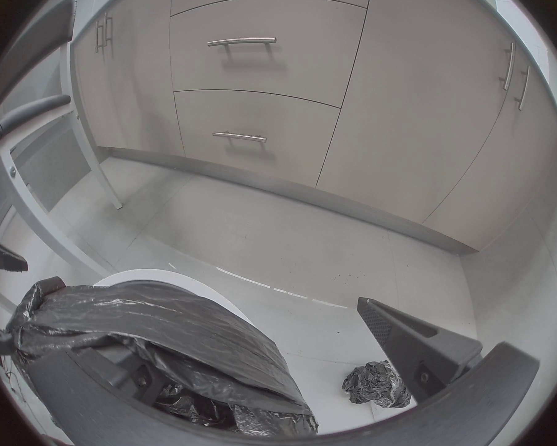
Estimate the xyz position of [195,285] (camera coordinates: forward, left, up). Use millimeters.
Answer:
(120, 70, -52)

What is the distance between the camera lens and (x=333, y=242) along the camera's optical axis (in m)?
0.474

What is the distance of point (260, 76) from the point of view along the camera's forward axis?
0.876 feet

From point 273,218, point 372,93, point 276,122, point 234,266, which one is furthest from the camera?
point 273,218

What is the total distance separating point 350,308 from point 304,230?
256 mm

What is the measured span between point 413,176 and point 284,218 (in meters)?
0.390

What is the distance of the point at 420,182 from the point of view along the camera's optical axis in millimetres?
327

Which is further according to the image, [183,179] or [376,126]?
[183,179]

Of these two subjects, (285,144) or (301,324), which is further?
(285,144)

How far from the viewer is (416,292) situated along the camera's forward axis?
38.4cm

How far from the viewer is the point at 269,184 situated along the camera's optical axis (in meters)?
0.558

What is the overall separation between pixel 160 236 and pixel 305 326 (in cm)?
46.3

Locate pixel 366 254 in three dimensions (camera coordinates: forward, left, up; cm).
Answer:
(45.8, -27.6, -9.8)

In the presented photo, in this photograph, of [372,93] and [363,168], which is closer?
[372,93]

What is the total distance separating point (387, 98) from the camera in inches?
9.08

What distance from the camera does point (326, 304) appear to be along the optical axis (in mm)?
352

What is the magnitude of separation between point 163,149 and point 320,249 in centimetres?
65.4

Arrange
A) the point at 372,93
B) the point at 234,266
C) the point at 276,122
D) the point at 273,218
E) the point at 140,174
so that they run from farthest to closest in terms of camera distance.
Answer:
the point at 140,174 → the point at 273,218 → the point at 234,266 → the point at 276,122 → the point at 372,93

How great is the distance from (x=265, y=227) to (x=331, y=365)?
394 millimetres

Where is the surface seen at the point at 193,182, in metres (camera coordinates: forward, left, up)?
(0.576, 0.338, 0.160)

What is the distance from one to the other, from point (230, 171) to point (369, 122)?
46.8cm

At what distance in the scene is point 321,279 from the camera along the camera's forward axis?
1.290 feet

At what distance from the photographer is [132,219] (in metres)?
0.430
